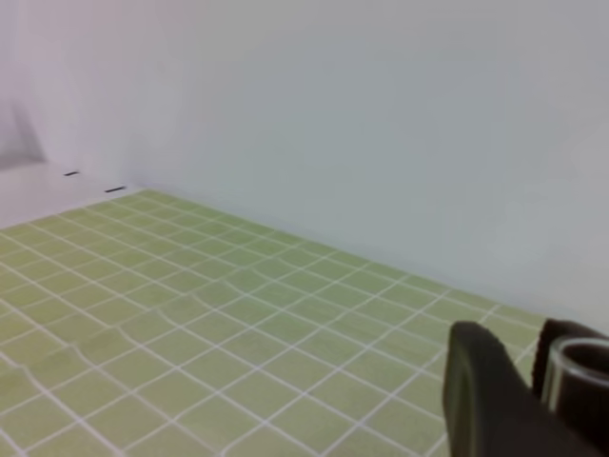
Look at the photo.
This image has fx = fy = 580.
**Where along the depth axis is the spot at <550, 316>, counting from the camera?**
about 20.3 in

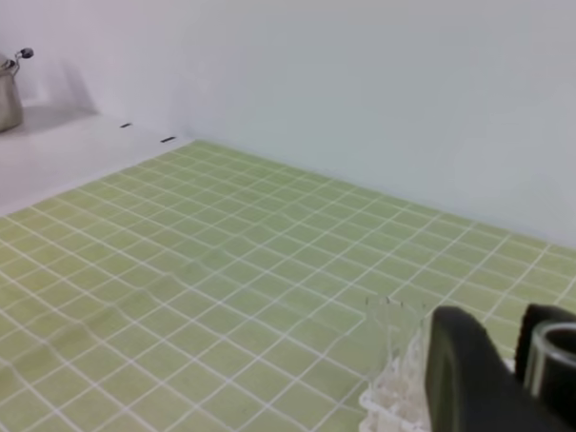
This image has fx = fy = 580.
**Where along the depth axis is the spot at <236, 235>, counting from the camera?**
about 29.9 in

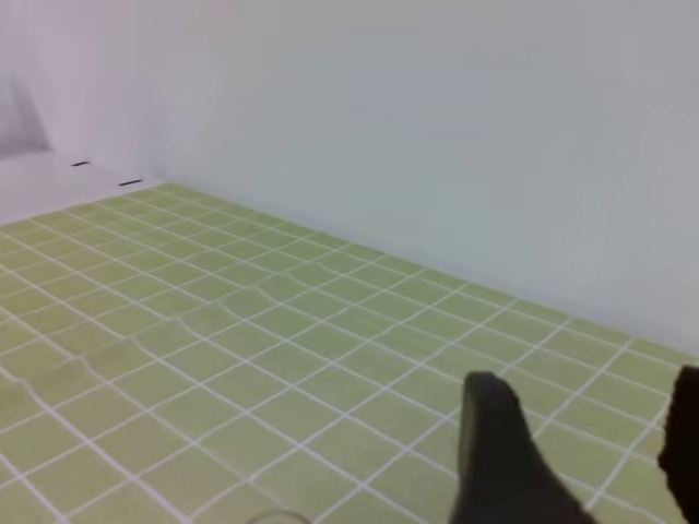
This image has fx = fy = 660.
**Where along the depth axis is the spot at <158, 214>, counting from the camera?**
about 29.5 in

